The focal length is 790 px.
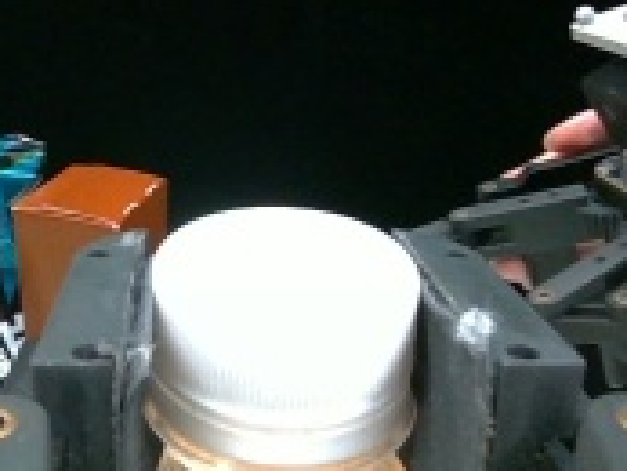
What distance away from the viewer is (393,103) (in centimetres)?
107.4

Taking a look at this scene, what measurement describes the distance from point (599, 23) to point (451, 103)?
0.799m

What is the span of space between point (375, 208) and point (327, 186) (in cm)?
7.3

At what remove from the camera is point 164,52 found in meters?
1.135

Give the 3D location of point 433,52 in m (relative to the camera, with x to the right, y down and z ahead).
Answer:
(0.149, -0.234, 1.036)

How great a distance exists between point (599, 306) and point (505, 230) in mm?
65

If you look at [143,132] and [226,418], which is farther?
[143,132]

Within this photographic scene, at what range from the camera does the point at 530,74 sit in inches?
40.04

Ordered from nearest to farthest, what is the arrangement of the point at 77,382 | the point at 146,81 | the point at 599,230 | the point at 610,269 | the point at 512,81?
the point at 77,382 < the point at 610,269 < the point at 599,230 < the point at 512,81 < the point at 146,81

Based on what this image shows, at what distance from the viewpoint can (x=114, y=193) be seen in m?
0.324

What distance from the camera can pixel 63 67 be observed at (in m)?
1.188

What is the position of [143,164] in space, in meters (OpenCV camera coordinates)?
(-0.269, -0.111, 1.216)

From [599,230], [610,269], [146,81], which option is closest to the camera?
[610,269]

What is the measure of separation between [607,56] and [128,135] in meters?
0.672

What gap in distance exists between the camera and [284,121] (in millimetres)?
1125

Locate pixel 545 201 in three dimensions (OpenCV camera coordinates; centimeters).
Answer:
(8.3, -1.2, 30.0)

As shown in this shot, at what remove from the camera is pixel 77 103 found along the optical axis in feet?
3.957

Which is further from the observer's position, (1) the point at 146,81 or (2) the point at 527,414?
(1) the point at 146,81

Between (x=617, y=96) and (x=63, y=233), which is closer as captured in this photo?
(x=617, y=96)

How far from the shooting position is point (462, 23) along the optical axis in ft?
3.332

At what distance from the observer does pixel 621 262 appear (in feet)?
0.832

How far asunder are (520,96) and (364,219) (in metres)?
0.267

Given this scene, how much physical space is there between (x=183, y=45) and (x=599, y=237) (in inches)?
36.09
